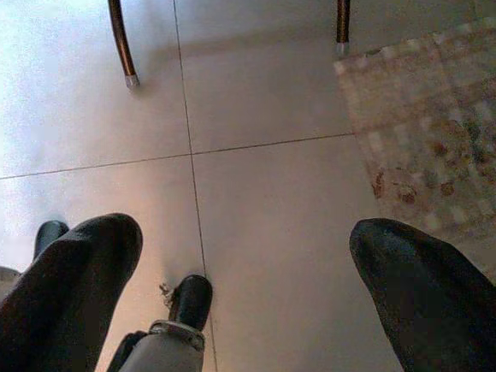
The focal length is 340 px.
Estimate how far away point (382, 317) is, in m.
0.09
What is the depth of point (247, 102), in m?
0.68
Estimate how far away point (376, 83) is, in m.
0.69
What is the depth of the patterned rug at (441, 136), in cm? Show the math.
Actual span ≈ 40.4 cm
Opposite edges: (414, 39), (470, 236)
Span in pixels = √((470 − 414)² + (236 − 39)²) = 205 px
Depth = focal length × actual span ÷ span in pixels = 340 × 40.4 ÷ 205 = 67.0 cm
